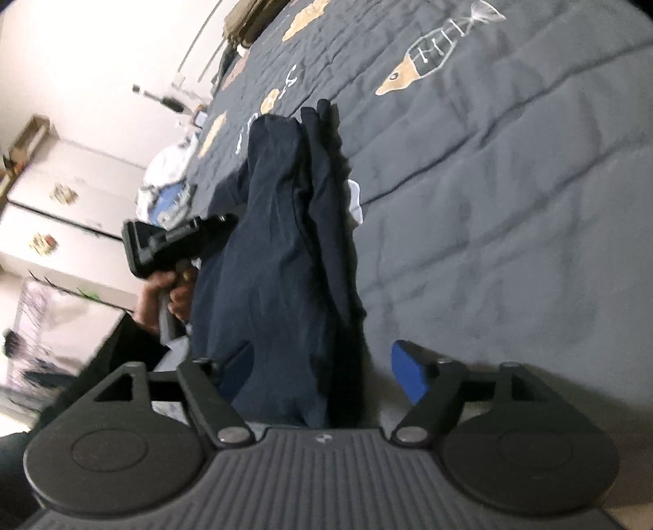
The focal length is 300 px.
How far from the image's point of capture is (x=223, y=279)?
0.30 metres

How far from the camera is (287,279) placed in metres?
0.20

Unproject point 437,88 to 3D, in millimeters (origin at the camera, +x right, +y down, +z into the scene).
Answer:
(82, -133, 176)

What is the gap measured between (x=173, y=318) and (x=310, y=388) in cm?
28.0

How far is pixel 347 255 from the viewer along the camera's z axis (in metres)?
0.21

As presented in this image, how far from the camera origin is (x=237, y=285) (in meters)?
0.26

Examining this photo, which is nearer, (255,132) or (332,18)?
(255,132)

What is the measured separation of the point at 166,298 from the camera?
374mm

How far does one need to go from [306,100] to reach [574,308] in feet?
1.35

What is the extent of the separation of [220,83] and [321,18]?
4.136 feet

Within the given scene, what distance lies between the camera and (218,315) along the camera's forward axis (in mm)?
288

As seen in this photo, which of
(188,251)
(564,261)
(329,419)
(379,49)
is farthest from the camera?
(188,251)

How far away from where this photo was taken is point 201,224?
33.8cm

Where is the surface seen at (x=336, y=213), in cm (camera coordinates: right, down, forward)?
(1.0, -4.5, 21.9)

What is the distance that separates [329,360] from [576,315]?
129 millimetres

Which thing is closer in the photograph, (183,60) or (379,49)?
(379,49)

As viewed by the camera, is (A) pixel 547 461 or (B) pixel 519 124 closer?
(A) pixel 547 461

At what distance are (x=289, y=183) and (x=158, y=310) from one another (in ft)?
0.92

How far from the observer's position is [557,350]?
0.09 metres

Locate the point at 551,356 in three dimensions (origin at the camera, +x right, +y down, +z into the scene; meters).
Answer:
(0.092, 0.033, 0.093)

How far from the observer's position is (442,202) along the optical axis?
0.512 ft

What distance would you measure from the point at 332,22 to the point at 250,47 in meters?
1.05

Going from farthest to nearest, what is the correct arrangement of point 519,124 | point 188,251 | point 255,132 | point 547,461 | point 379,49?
point 188,251, point 255,132, point 379,49, point 519,124, point 547,461
